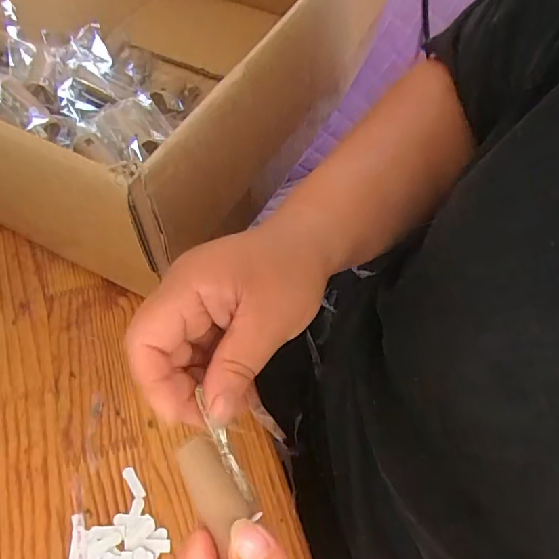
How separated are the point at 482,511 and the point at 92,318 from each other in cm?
29.1

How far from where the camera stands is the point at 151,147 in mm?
360

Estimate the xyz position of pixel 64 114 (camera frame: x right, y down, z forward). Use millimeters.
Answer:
(-173, -131, 364)

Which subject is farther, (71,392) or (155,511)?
(71,392)

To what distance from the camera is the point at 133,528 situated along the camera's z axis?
0.287m

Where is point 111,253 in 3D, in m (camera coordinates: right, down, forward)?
(-0.117, -0.018, 0.316)

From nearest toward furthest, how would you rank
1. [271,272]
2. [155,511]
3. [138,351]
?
1. [138,351]
2. [271,272]
3. [155,511]

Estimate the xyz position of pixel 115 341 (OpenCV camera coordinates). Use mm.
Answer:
(-129, 49, 354)

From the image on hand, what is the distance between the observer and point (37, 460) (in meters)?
0.306

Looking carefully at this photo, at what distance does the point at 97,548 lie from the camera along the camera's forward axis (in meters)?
0.279

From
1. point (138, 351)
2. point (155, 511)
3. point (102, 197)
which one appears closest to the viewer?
point (138, 351)

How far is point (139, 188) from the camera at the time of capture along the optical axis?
0.802 ft

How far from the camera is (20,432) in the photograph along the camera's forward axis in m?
0.317

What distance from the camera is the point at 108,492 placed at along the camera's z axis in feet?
0.979

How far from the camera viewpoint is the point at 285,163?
0.399m

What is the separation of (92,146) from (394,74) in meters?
0.464

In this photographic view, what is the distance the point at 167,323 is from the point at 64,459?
0.181m

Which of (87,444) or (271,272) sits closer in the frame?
(271,272)

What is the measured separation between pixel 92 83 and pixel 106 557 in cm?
35.3

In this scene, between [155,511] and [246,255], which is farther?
[155,511]

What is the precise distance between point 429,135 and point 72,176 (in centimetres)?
22.6

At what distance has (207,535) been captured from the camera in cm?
18.4

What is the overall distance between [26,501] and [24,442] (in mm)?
41
